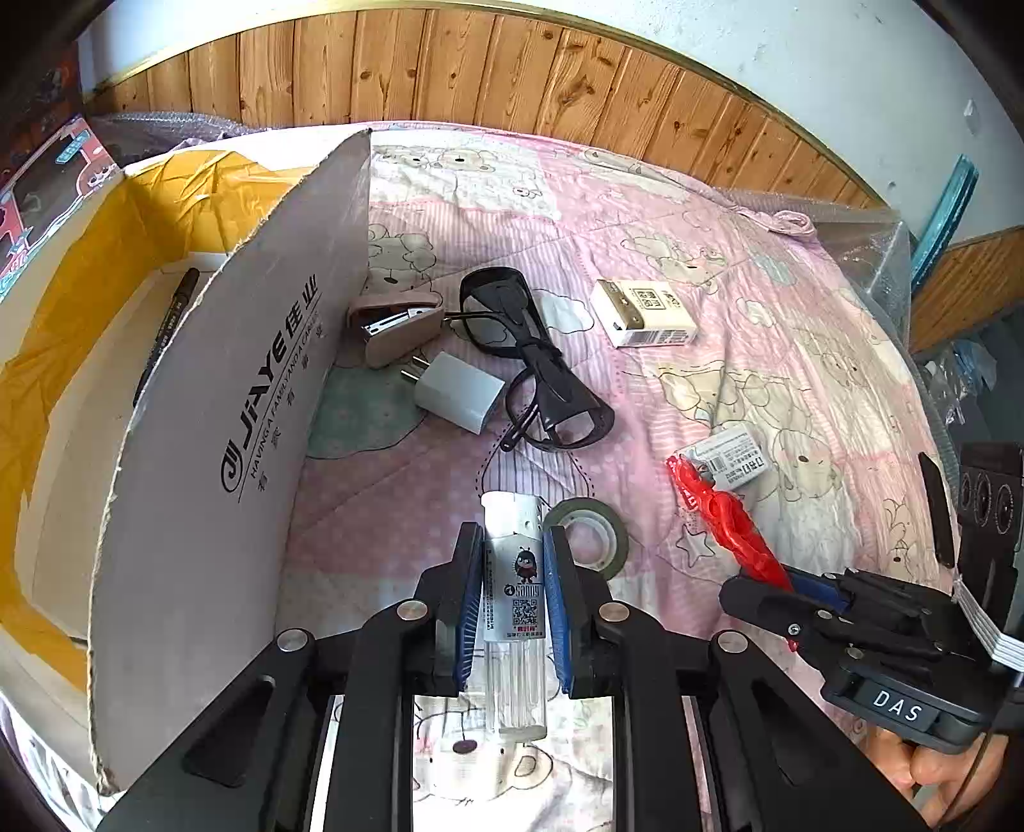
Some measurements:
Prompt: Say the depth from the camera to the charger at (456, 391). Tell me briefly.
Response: The depth of the charger at (456, 391) is 0.209 metres.

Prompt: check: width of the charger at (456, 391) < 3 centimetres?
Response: No

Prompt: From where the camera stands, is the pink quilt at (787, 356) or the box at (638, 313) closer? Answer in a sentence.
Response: Between the pink quilt at (787, 356) and the box at (638, 313), the one that comes first in depth is the box.

